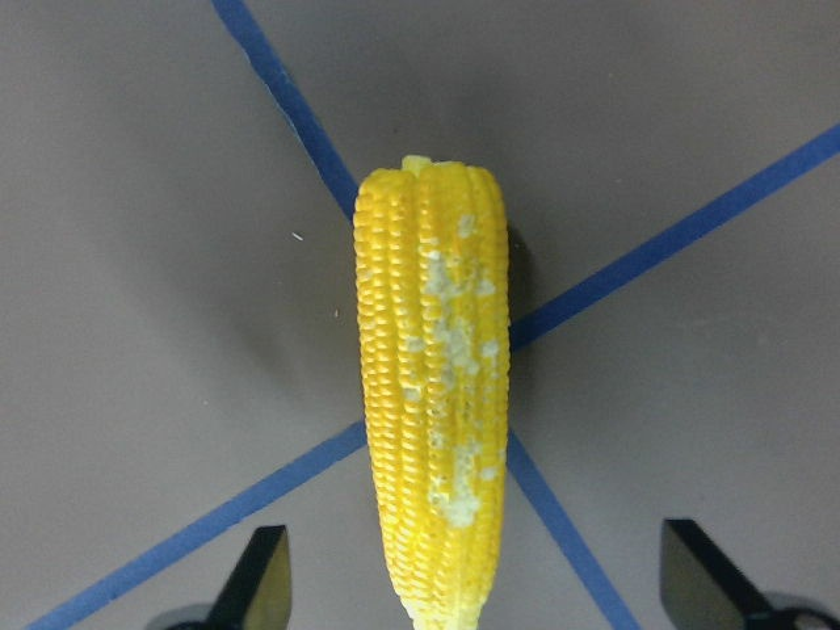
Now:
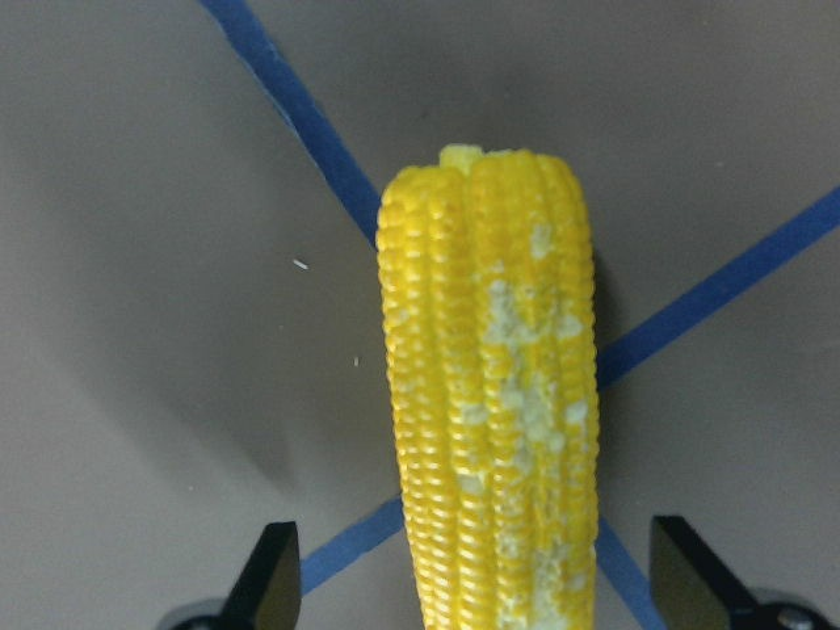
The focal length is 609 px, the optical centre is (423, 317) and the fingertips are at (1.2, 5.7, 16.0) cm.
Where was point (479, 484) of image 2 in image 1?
[417, 394]
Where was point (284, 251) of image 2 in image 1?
[285, 225]
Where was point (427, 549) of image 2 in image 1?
[380, 445]
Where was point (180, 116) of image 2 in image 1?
[212, 121]
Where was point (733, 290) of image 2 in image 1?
[626, 277]
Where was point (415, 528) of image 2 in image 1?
[372, 430]
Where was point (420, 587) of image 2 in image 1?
[375, 476]
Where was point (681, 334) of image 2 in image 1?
[587, 307]
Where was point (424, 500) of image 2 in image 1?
[379, 408]
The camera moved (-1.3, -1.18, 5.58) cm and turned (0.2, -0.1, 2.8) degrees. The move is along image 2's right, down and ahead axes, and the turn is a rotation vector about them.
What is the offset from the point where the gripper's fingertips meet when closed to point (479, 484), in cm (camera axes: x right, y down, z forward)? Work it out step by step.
Same point in image 1: (417, 394)
Lens distortion: small
With the camera's turn undone = (417, 394) rotated by (-0.2, 0.1, -2.8) degrees = (422, 396)
Parallax in y = 396 - 484 = -88 px
Pixels from centre = 396 - 317 = 79 px
Depth = (focal length · move down - pixels from centre · move ahead) / parallax = (609 · (-1.18) - 79 · 5.58) / (-88) = (-718.62 - 440.82) / (-88) = -1159.44 / (-88) = 13.2 cm
Right of the camera = (x - centre x) · depth / focal length = (479 - 423) · 13.2 / 609 = 1.2 cm
Down from the camera = (y - centre y) · depth / focal length = (484 - 317) · 13.2 / 609 = 3.6 cm
Offset = (right, down, depth) - fingertips = (1.2, 3.6, 13.2) - (1.2, 5.7, 16.0) = (0.0, -2.1, -2.8) cm
Between the fingers? no
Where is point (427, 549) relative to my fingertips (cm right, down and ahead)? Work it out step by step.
Same point in image 1: (380, 445)
Lens distortion: small
With the camera's turn undone = (380, 445) rotated by (-0.2, 0.1, -2.8) degrees = (387, 449)
Parallax in y = 449 - 549 = -100 px
Pixels from centre = 449 - 317 = 132 px
Depth = (focal length · move down - pixels from centre · move ahead) / parallax = (609 · (-1.18) - 132 · 5.58) / (-100) = (-718.62 - 736.56) / (-100) = -1455.18 / (-100) = 14.6 cm
Right of the camera = (x - centre x) · depth / focal length = (427 - 423) · 14.6 / 609 = 0.1 cm
Down from the camera = (y - centre y) · depth / focal length = (549 - 317) · 14.6 / 609 = 5.6 cm
Offset = (right, down, depth) - fingertips = (0.1, 5.6, 14.6) - (1.2, 5.7, 16.0) = (-1.1, -0.1, -1.4) cm
Between the fingers? yes
